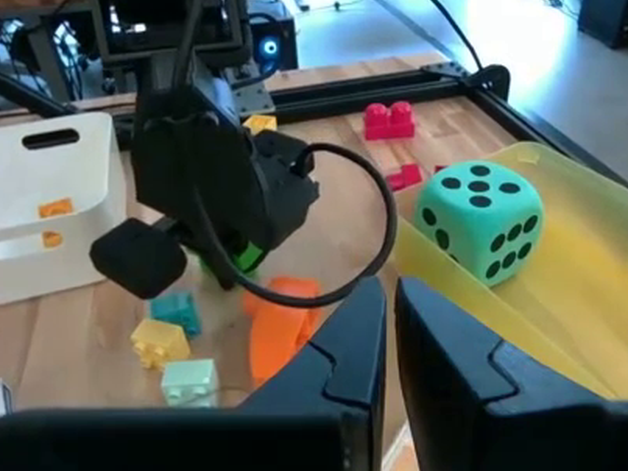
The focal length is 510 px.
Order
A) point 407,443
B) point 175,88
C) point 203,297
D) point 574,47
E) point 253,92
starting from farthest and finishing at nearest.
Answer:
1. point 574,47
2. point 253,92
3. point 203,297
4. point 407,443
5. point 175,88

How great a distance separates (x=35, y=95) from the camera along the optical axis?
60.7cm

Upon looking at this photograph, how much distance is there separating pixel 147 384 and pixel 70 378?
0.06 meters

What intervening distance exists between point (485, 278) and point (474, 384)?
0.36m

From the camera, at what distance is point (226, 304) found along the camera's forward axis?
0.44 meters

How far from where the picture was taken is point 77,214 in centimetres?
42.1

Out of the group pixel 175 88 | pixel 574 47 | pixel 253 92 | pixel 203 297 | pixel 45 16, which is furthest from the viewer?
pixel 574 47

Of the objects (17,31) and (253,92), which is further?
(17,31)

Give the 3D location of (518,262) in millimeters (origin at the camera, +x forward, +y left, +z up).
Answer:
(422, -174, -23)

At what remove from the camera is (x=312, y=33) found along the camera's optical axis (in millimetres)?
3434

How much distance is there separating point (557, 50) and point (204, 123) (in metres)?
3.48

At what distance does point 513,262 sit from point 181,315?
27.2cm

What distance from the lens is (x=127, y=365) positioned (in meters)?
0.40

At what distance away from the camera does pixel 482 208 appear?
14.91 inches

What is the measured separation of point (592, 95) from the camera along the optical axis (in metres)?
2.59

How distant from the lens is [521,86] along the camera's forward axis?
2733 mm

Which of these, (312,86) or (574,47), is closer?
(312,86)

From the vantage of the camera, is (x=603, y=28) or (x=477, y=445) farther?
(x=603, y=28)

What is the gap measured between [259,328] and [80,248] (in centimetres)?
17.9

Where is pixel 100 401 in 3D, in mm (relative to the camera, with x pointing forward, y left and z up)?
(375, 151, -118)

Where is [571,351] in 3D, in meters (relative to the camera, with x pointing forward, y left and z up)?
(0.373, -0.195, -0.088)

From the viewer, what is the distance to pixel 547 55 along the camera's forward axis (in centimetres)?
305.1

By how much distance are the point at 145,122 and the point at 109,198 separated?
8.75 inches
